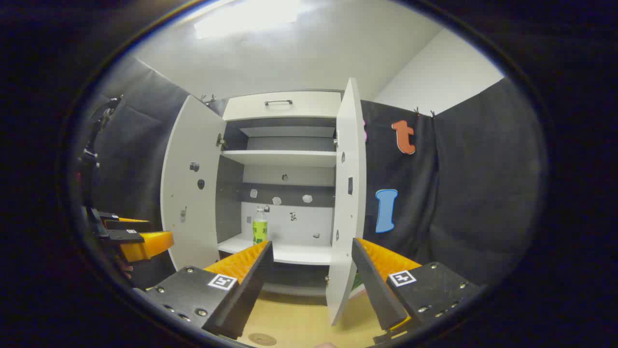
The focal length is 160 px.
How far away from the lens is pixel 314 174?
0.74 meters

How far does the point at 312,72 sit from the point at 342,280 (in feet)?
7.72

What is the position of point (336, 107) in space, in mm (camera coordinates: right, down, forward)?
(105, -316, 544)

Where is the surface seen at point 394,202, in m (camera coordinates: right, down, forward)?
(0.502, 0.164, 0.812)

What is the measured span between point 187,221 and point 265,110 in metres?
0.54

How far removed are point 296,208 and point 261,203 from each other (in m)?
0.18

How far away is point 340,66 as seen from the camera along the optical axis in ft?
4.99

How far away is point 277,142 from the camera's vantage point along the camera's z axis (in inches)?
30.90

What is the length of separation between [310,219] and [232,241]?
0.39 metres

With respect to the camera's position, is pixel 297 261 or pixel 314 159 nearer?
pixel 297 261

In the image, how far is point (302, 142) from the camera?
780 mm

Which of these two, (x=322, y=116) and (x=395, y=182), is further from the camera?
(x=395, y=182)

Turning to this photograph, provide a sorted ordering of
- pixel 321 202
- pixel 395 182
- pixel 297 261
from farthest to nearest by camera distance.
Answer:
pixel 395 182 > pixel 321 202 > pixel 297 261

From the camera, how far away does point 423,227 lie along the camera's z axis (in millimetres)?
770

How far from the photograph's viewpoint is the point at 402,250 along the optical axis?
77.5 cm

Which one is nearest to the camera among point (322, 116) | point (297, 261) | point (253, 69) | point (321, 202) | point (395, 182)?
point (297, 261)

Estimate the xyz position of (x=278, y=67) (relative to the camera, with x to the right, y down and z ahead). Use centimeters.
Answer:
(-41.9, -167.8, 153.9)

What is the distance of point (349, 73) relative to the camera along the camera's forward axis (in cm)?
164.5

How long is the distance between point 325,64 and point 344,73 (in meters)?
0.31

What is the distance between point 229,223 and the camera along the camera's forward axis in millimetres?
615

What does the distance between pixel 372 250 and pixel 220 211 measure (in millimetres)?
615

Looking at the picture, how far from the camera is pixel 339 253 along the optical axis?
0.35 meters

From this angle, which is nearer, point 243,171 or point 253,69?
point 243,171
